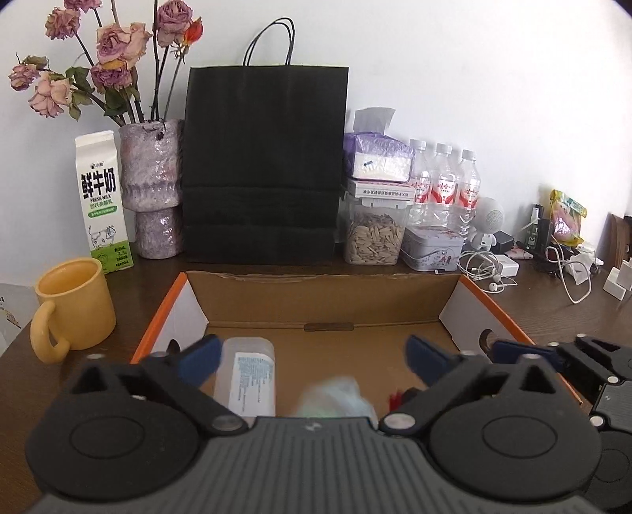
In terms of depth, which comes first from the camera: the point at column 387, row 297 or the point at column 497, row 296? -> point at column 387, row 297
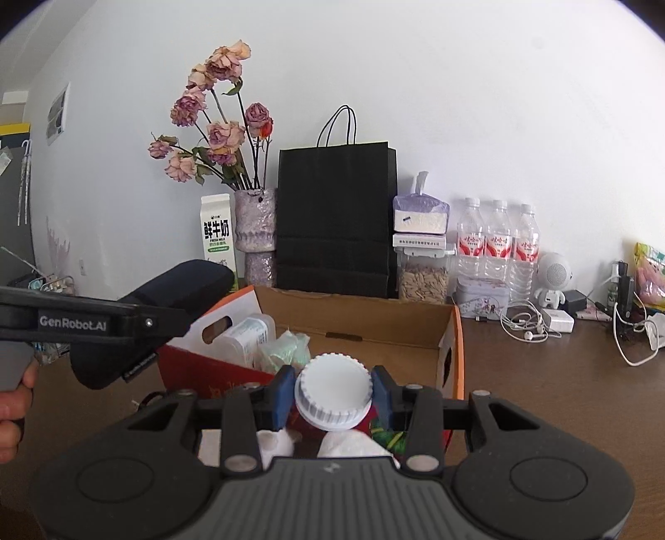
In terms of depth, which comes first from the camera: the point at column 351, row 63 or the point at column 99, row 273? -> point at column 351, row 63
